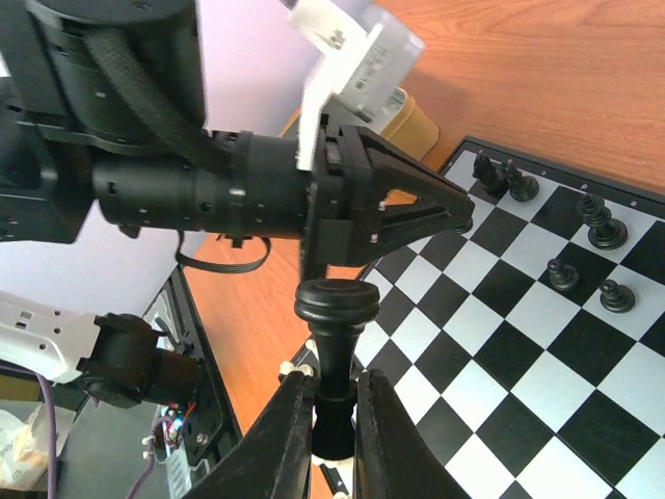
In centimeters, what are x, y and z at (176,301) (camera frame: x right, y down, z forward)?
(-26.4, 9.2, 68.8)

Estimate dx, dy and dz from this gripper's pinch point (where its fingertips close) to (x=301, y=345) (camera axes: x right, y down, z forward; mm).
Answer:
(-32, 66, 316)

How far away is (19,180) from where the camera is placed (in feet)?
0.590

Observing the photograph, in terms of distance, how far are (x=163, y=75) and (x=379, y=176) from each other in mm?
103

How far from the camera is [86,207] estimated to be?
21.6 cm

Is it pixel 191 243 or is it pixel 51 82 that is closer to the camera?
pixel 51 82

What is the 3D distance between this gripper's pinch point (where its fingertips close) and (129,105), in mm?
127

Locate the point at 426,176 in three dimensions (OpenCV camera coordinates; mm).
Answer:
(52, -39, 224)

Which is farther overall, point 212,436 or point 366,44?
point 212,436

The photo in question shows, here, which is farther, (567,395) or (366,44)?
(567,395)

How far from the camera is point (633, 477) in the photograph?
0.184 metres

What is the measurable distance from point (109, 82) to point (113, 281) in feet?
2.213

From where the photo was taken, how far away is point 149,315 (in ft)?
2.443

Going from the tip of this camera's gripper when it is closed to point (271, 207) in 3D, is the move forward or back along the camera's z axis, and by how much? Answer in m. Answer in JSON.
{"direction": "forward", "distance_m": 0.111}

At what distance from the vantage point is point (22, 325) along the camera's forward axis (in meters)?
0.373

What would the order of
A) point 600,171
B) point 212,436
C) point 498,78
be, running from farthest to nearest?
point 212,436
point 498,78
point 600,171

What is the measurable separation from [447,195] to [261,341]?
30.7 centimetres

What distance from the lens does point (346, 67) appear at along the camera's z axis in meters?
0.172

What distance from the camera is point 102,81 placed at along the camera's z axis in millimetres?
151

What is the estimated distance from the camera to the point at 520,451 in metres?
0.220

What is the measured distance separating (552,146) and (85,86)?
1.012 ft

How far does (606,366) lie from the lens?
0.687ft

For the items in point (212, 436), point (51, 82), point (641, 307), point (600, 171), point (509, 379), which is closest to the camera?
point (51, 82)

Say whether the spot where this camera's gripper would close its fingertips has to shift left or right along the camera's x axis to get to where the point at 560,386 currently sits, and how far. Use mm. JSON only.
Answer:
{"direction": "right", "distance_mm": 124}

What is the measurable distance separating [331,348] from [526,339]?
19.9cm

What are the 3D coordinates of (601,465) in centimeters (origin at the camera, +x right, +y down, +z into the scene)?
(13.0, 10.5, 19.4)

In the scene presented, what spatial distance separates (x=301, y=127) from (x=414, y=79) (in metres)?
0.345
